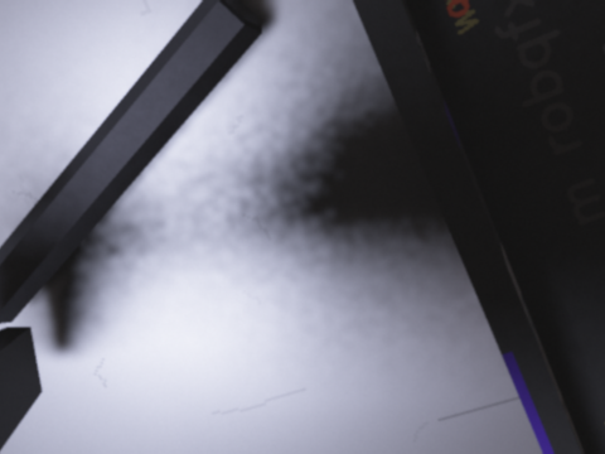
can u tell if the driver bit is left or right of gripper
Tell me briefly.
Answer:
Going by the photo, left.
Need to align with pixel (148, 363): what's my horizontal and vertical correction? Round it. Tell me briefly.
Answer:
Jog 4 centimeters to the left and 0 centimeters down.
Robot, how far are your fingertips from pixel (145, 232)? Round it. Tell me briefly.
Answer:
4 centimeters in a straight line.
